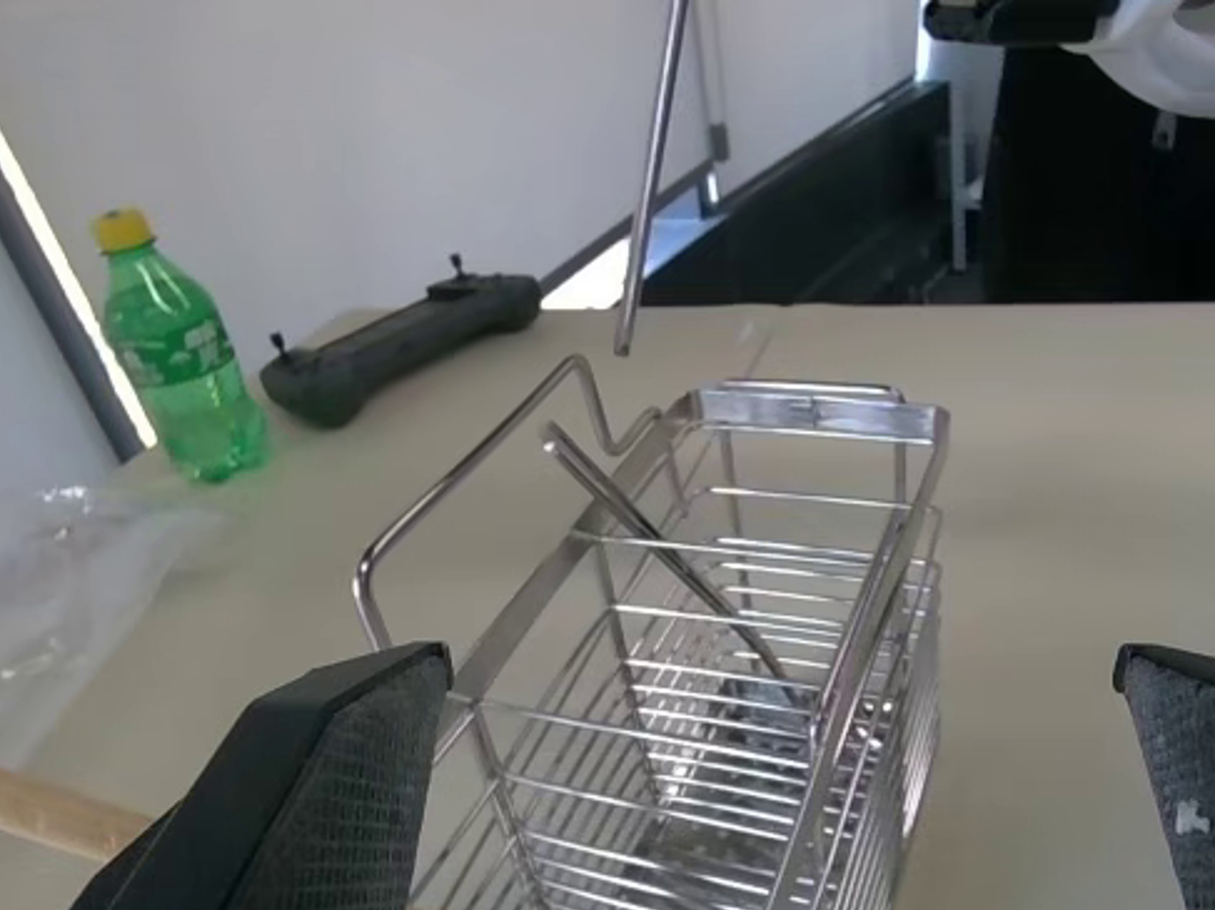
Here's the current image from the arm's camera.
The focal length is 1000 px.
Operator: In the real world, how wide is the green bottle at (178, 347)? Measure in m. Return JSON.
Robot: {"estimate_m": 0.06}
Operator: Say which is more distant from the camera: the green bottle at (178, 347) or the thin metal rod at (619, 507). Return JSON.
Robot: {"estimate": "green bottle"}
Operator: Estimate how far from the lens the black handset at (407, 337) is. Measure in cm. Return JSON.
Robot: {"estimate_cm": 72}
